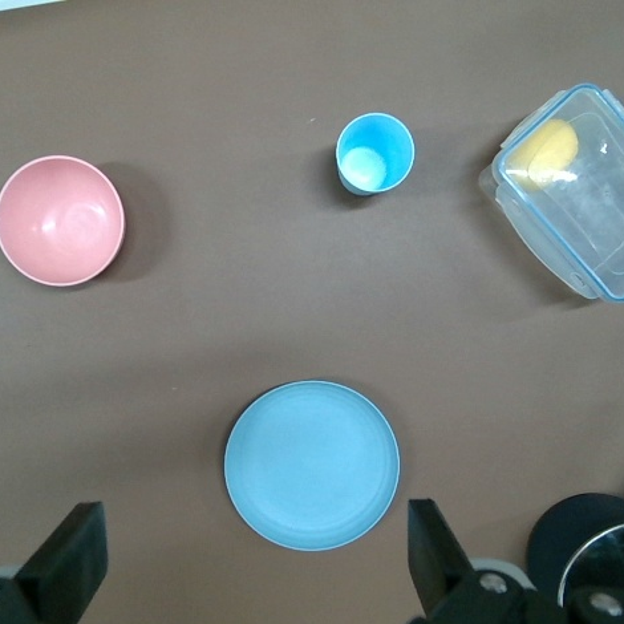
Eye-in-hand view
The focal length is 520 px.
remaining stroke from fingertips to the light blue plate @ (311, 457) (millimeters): 422
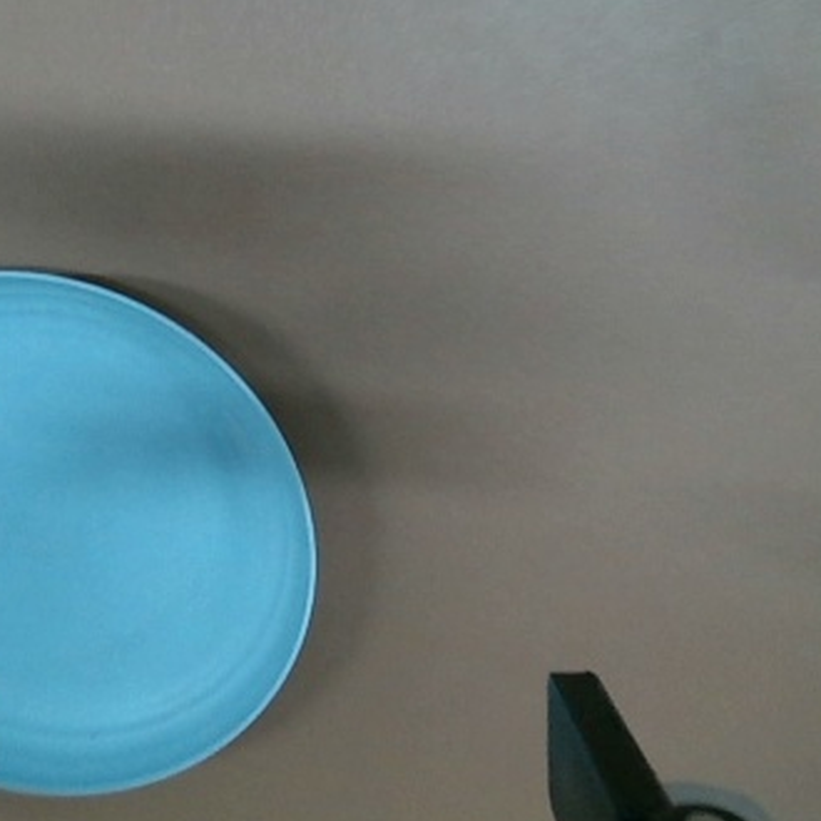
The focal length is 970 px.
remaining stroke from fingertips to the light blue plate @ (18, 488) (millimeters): 186
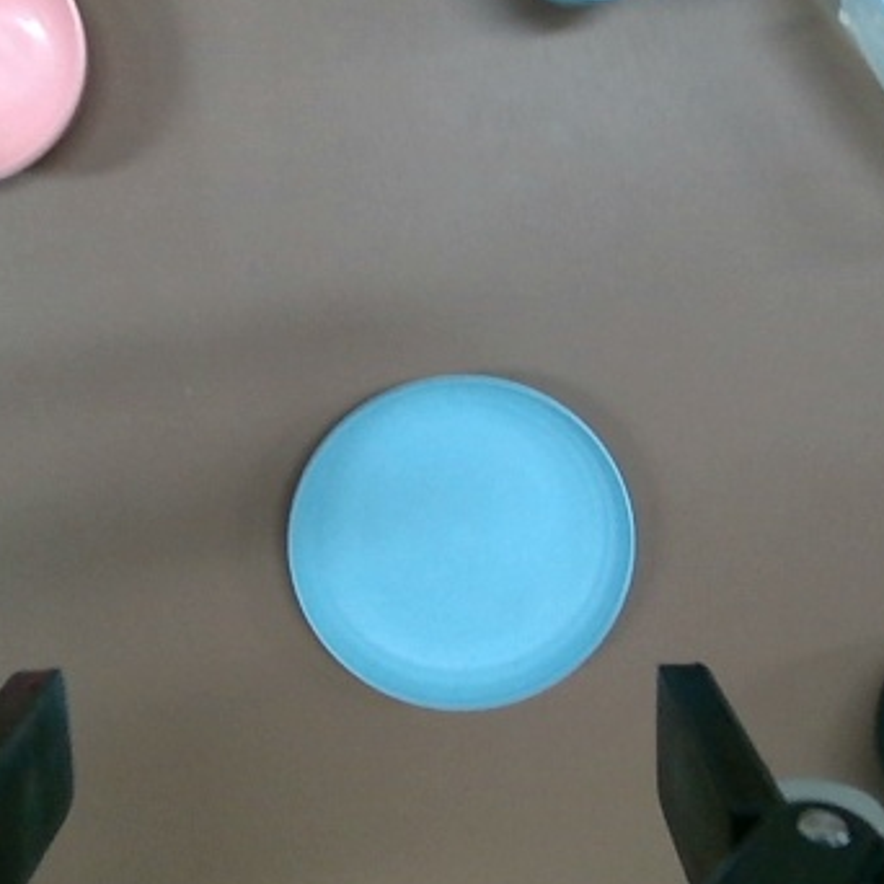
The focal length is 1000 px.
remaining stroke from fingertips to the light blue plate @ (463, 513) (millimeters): 418
